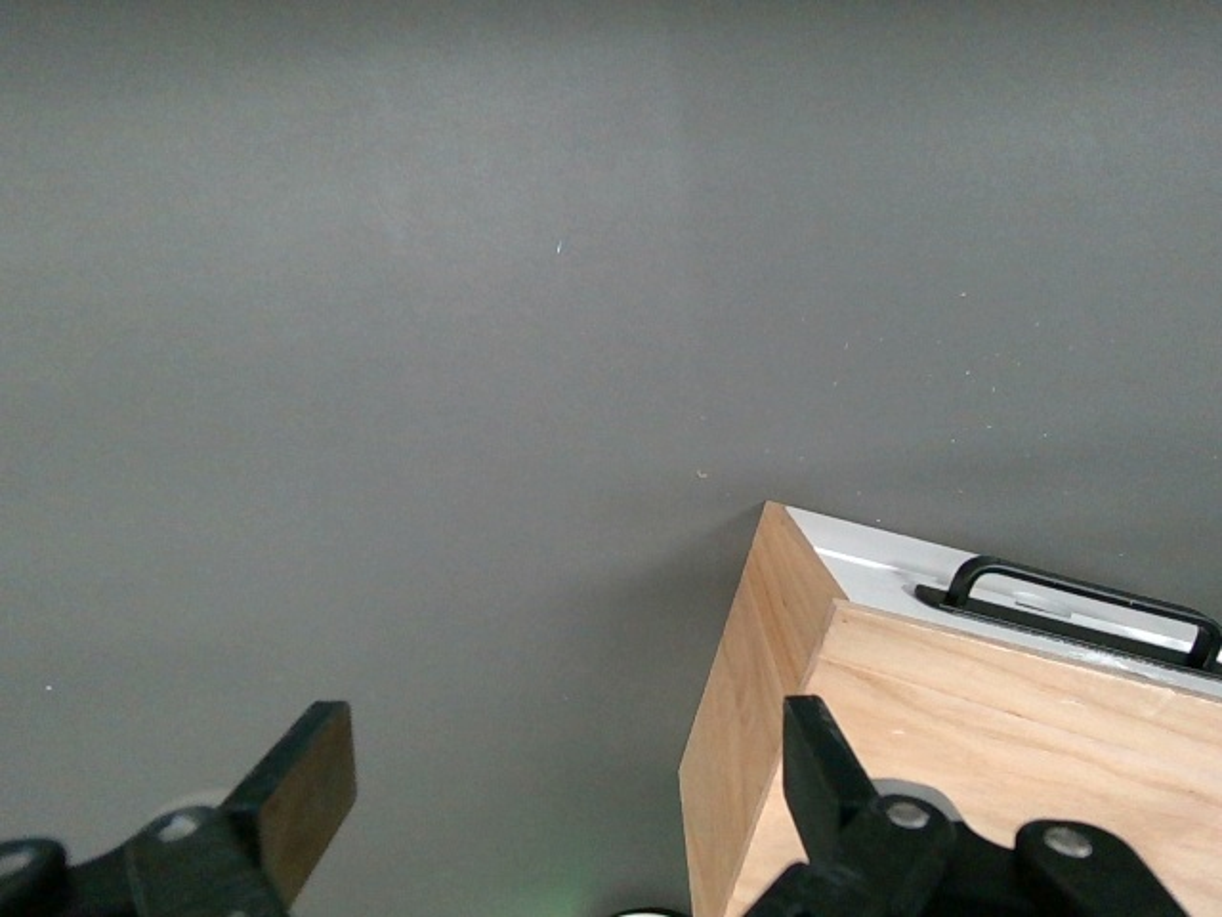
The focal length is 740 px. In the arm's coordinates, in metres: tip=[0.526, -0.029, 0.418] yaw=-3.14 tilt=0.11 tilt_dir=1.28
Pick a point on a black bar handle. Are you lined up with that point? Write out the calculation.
Black bar handle: pixel (1159, 610)
Where the gripper would land: (620, 441)
Offset right in the picture ≈ 0.323 m
Offset up in the picture ≈ -0.081 m
Picture right, in the arm's axes = (cos(yaw), sin(yaw)) = (cos(-3.14), sin(-3.14)) = (-1.000, -0.002)
Picture up, in the arm's axes = (-sin(yaw), cos(yaw)) = (0.002, -1.000)
Move = offset right × picture right + offset up × picture up = 0.323 × (-1.000, -0.002) + (-0.081) × (0.002, -1.000) = (-0.323, 0.080) m
Goal = tip + move = (0.526, -0.029) + (-0.323, 0.080) = (0.203, 0.051) m
Distance to move = √((-0.323)² + 0.080²) = 0.333 m
Lined up (within 0.02 m)? 0.333 ≥ 0.02, so no
